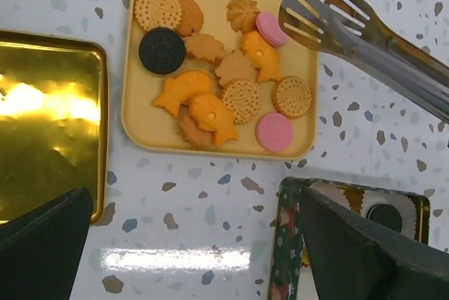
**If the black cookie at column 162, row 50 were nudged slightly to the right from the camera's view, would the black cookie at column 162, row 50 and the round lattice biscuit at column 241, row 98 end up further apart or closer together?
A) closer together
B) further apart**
A) closer together

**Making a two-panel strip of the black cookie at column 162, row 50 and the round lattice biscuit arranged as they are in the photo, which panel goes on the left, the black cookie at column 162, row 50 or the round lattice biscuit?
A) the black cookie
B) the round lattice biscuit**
A) the black cookie

